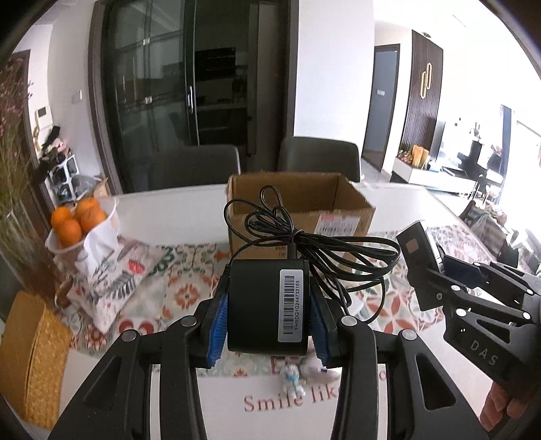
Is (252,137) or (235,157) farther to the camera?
(252,137)

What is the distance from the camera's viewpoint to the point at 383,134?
3.291 metres

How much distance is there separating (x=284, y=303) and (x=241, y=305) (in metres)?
0.022

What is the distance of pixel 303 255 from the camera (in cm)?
12.9

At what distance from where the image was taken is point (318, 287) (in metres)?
0.102

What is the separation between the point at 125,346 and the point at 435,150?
3.663 m

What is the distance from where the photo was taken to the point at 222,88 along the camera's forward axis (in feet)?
8.942

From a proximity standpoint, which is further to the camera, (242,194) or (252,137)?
(252,137)

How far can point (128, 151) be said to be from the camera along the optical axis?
1380 mm

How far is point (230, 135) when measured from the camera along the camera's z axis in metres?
3.117

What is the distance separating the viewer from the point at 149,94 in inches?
44.84

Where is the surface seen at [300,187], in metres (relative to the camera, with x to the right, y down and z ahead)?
(0.067, -0.091, 0.429)

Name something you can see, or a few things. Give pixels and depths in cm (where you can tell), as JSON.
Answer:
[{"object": "small figurine", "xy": [292, 377], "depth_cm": 22.8}, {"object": "black power adapter", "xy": [267, 305], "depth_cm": 9.8}, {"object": "tissue pouch", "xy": [112, 281], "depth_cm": 29.6}, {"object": "open cardboard box", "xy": [298, 203], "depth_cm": 45.3}, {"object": "woven mat", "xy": [30, 359]}]

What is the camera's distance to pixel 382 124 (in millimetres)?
3169

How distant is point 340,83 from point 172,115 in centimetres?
127.8

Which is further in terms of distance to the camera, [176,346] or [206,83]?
[206,83]

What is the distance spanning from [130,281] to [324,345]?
0.387 metres

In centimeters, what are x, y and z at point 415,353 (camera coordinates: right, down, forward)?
(5.4, 4.5, 5.2)
